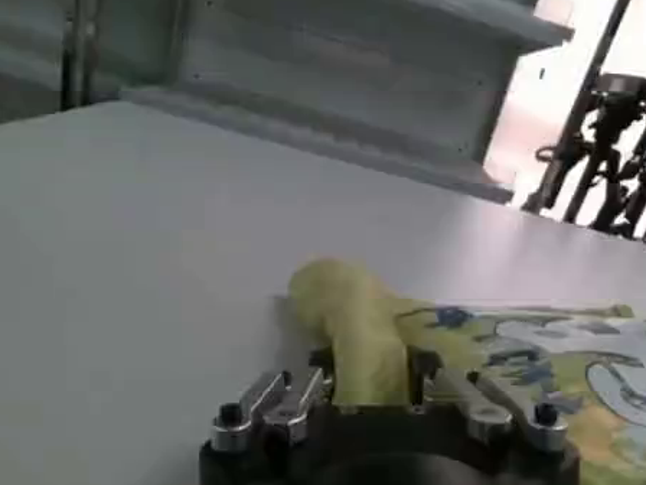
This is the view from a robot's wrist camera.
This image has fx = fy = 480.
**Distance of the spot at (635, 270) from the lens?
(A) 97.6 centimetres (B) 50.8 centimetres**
(B) 50.8 centimetres

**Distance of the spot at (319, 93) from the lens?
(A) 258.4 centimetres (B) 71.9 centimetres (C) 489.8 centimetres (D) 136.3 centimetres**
(D) 136.3 centimetres

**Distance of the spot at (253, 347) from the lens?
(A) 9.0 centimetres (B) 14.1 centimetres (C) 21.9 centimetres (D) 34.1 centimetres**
(C) 21.9 centimetres

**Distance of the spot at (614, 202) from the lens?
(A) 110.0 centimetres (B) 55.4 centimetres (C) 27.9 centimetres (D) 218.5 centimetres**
(A) 110.0 centimetres

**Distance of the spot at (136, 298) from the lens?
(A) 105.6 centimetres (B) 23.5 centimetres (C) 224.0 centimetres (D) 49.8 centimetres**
(B) 23.5 centimetres

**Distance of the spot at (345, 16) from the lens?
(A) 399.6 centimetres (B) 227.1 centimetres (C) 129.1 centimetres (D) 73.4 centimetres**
(C) 129.1 centimetres

